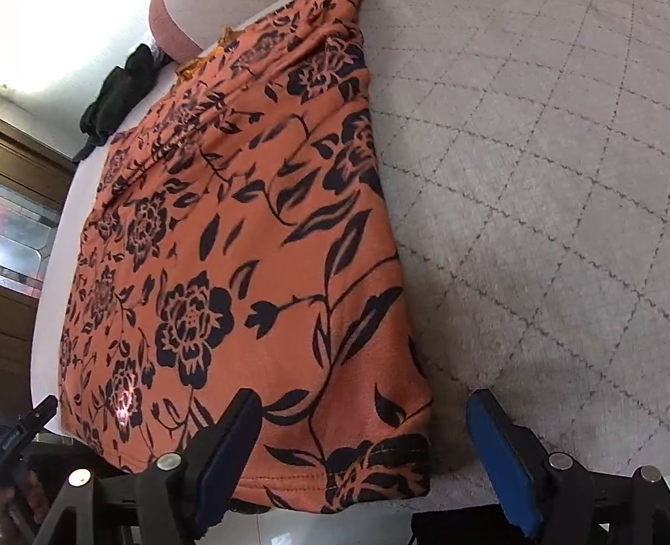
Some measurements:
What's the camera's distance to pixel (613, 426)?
Close to 7.9 cm.
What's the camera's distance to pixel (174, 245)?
Close to 23.2 cm.
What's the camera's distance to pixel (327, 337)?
Close to 13.9 cm.
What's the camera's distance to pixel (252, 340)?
Close to 15.9 cm.
